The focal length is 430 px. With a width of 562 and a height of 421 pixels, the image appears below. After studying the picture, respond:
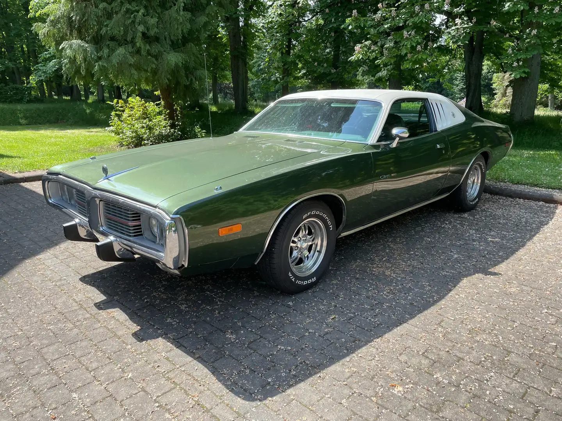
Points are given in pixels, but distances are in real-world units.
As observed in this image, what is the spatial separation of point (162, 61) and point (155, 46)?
40cm

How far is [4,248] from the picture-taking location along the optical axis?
14.9ft

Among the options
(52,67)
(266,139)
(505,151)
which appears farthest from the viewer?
(52,67)

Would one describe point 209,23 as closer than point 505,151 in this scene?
No

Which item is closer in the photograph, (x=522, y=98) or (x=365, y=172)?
(x=365, y=172)

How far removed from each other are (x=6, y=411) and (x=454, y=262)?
3.74 metres

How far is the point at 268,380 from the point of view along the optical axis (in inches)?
99.3

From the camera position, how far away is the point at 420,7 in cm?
1129

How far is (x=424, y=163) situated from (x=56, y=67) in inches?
1128

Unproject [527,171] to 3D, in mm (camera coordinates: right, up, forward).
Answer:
(4425, 705, 7734)

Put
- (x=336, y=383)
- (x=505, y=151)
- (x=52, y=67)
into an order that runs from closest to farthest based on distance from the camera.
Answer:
(x=336, y=383)
(x=505, y=151)
(x=52, y=67)

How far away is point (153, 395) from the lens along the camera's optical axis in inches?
94.3

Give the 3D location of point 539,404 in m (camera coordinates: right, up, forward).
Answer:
(1.41, -1.06, 2.35)

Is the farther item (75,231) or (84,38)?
(84,38)

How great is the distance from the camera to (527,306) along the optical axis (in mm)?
3383

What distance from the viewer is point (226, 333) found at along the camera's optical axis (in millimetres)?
3002

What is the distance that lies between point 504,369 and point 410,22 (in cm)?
1053

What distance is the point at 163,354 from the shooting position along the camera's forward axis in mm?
2762

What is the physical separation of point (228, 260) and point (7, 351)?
5.04 feet

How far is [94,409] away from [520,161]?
895 centimetres

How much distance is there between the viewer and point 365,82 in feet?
63.6

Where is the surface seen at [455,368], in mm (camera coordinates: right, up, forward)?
(1068, -970, 2631)

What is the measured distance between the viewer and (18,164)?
28.9ft
